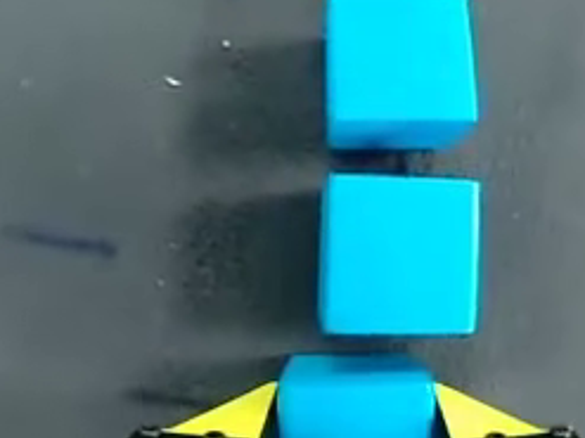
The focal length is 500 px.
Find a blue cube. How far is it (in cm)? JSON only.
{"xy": [403, 91], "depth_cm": 9.6}
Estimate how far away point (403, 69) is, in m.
0.096
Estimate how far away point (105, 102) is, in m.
0.118
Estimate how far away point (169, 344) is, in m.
0.115
